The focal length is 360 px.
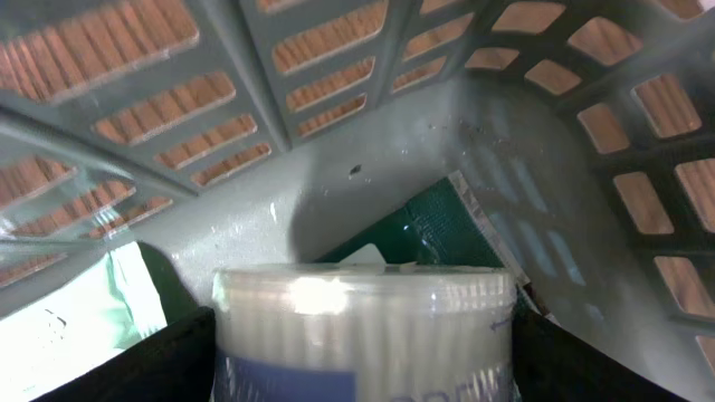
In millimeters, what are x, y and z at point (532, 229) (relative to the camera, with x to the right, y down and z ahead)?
(74, 12, 155)

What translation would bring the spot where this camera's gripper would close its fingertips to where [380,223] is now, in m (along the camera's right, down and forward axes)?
(0.009, -0.024, 0.051)

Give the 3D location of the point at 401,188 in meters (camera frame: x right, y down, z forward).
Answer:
(0.017, -0.005, 0.148)

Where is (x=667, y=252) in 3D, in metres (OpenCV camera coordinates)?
(0.118, 0.020, 0.137)

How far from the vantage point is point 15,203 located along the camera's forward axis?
71mm

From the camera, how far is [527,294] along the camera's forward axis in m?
0.153

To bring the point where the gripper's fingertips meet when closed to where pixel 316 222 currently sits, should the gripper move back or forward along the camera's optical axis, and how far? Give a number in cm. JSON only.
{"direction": "forward", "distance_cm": 4.6}

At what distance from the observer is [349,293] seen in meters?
0.066

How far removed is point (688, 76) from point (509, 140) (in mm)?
60

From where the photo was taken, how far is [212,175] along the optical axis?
112 mm

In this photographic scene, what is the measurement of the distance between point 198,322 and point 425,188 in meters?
0.097

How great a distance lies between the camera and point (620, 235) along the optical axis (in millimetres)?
149

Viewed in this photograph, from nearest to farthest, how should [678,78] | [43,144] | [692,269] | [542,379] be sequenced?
[43,144] < [542,379] < [678,78] < [692,269]

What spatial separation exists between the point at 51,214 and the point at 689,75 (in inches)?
6.81

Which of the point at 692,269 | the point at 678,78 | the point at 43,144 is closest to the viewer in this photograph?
the point at 43,144

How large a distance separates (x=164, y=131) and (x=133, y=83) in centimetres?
1.9

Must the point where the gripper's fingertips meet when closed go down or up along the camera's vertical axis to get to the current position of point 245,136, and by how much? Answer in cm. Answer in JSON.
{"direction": "up", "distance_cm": 5.1}

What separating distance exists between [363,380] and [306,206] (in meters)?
0.084

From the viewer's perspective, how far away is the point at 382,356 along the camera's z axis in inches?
2.59

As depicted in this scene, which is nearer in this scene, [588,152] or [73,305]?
[73,305]

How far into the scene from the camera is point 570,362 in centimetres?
6.9

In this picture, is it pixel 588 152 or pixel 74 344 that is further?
pixel 588 152

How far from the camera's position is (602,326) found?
155mm

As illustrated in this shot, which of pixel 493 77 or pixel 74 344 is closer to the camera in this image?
pixel 74 344

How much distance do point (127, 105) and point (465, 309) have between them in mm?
71

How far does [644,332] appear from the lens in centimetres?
15.3

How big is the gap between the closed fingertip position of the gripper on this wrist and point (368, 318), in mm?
32
